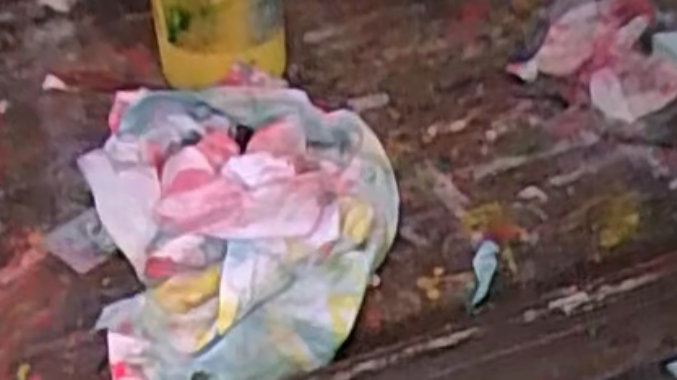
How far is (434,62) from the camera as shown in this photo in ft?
2.817

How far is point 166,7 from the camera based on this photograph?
79.2 cm

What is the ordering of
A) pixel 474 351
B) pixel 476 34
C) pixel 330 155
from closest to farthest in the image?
pixel 474 351 → pixel 330 155 → pixel 476 34

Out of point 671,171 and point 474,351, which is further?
point 671,171

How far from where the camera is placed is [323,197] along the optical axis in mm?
655

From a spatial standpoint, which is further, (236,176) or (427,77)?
(427,77)

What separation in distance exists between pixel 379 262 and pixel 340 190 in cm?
5.2

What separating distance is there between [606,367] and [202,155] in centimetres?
27.4

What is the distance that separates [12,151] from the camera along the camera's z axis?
80.4 cm

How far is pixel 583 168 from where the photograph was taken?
0.760 metres

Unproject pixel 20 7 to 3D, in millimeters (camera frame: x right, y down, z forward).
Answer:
(-281, -161, 942)

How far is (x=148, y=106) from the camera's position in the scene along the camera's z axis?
751 mm

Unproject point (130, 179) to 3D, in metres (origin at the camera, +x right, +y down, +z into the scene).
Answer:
(-0.137, -0.007, 0.705)

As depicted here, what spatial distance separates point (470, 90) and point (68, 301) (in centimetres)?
35.0

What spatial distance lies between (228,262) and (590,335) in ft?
0.719

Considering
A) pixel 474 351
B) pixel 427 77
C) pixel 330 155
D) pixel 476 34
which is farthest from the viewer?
pixel 476 34

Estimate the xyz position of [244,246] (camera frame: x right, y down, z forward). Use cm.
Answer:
(-5.7, 3.4, 64.7)

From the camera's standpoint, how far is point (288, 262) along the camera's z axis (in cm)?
65.0

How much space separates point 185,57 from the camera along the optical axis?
81.5 cm

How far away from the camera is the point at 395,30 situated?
2.964 ft

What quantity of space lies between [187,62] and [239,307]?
264 mm

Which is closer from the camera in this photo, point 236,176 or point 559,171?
point 236,176
